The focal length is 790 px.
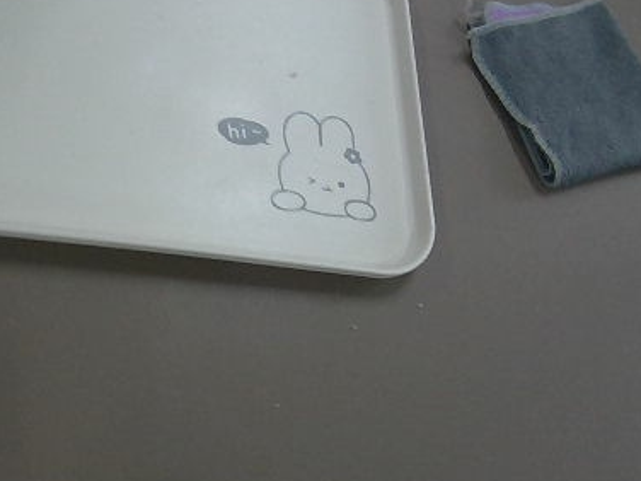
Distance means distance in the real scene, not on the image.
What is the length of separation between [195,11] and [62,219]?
0.499 feet

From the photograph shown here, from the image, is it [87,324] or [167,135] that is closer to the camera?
[87,324]

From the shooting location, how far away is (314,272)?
41.0 centimetres

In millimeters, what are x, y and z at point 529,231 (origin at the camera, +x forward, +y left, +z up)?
(475, -122, 5)

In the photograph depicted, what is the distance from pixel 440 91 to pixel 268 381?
22.1 centimetres

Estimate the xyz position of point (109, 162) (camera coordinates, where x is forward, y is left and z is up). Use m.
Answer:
(0.389, 0.104, 0.038)

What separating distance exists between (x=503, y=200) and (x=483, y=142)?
39 mm

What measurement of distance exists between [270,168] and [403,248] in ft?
0.28

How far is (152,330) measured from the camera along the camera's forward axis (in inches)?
14.31

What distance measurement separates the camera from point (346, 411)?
0.38m

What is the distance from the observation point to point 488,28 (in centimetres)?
51.3

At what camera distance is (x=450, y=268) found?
44.3 cm

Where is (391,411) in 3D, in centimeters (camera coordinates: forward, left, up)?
(39.3, -3.5, -8.5)

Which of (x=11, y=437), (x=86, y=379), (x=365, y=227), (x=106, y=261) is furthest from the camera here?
(x=365, y=227)

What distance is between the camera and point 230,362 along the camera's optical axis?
0.37 m

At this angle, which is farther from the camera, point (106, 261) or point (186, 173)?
point (186, 173)

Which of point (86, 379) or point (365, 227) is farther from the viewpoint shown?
point (365, 227)

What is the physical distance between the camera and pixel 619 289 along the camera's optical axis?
1.582 feet

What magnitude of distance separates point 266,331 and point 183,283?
0.154 ft

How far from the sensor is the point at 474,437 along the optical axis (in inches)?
15.92

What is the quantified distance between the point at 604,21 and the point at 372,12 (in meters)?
0.17

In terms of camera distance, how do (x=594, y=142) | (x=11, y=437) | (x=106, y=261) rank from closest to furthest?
1. (x=11, y=437)
2. (x=106, y=261)
3. (x=594, y=142)

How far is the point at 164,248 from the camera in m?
0.37
